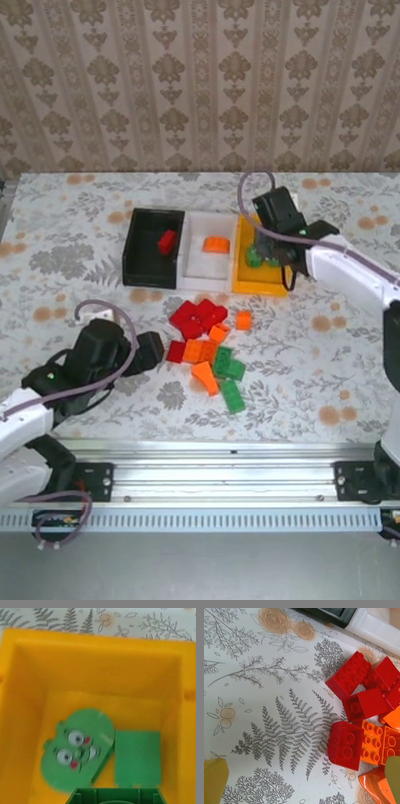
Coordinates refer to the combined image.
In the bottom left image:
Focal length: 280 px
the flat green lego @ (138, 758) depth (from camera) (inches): 7.5
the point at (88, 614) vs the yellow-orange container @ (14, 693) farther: point at (88, 614)
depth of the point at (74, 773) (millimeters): 191
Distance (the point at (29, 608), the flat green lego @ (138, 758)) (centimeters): 18.3
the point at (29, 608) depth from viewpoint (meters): 0.281
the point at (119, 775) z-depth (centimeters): 18.8
